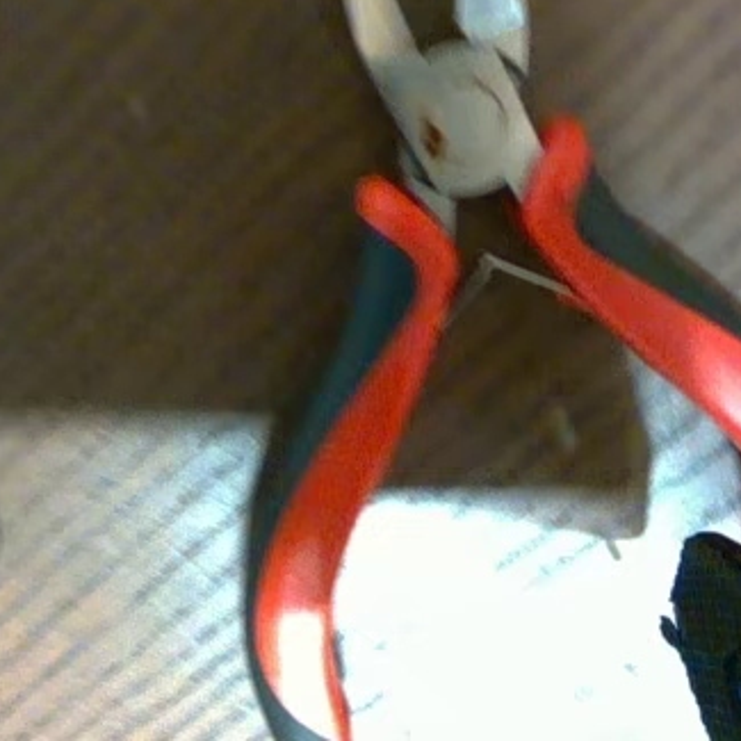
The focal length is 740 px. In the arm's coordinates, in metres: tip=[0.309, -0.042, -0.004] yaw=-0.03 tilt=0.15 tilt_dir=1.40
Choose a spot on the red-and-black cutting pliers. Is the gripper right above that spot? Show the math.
Red-and-black cutting pliers: at (479, 151)
Going straight down, the gripper lands at: (310, 598)
Error right in the image ~ 0.018 m
Error up in the image ~ 0.056 m
Image right, in the arm's axes = (cos(yaw), sin(yaw)) = (cos(-0.03), sin(-0.03)) = (1.000, -0.030)
Image up, in the arm's axes = (-sin(yaw), cos(yaw)) = (0.030, 1.000)
Move = error right * image right + error up * image up = 0.018 * (1.000, -0.030) + 0.056 * (0.030, 1.000) = (0.020, 0.055) m
New position = tip + move = (0.309, -0.042) + (0.020, 0.055) = (0.329, 0.013) m
Distance to move = sqrt(0.020**2 + 0.055**2) = 0.059 m
Lined up (within 0.02 m)? 0.059 >= 0.02, so no
